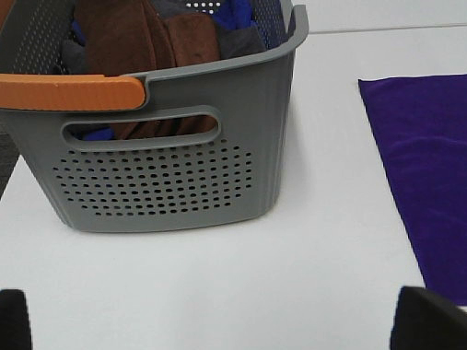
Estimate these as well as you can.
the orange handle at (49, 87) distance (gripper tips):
26.1cm
